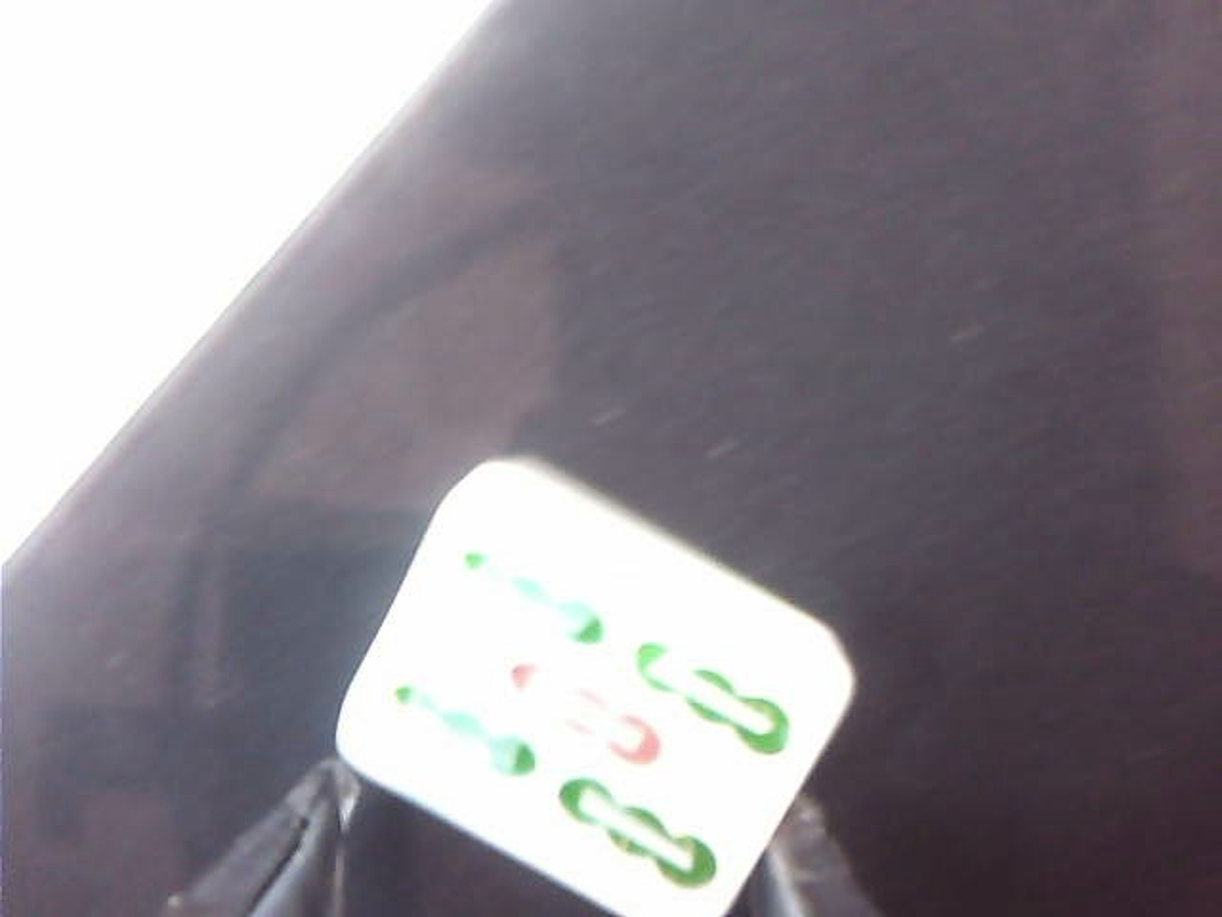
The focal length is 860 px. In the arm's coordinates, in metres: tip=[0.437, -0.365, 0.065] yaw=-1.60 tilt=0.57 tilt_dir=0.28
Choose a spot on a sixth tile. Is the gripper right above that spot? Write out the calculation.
Sixth tile: pixel (594, 684)
Spot straight below the gripper: (542, 808)
Error right in the image ≈ 0.008 m
Error up in the image ≈ 0.015 m
Image right, in the arm's axes = (cos(yaw), sin(yaw)) = (cos(-1.60), sin(-1.60)) = (-0.029, -1.000)
Image up, in the arm's axes = (-sin(yaw), cos(yaw)) = (1.000, -0.029)
Move = error right · image right + error up · image up = 0.008 · (-0.029, -1.000) + 0.015 · (1.000, -0.029) = (0.015, -0.008) m
New position = tip + move = (0.437, -0.365) + (0.015, -0.008) = (0.452, -0.373) m
Distance to move = √(0.015² + (-0.008)²) = 0.017 m
Lined up (within 0.02 m)? 0.017 < 0.02, so yes
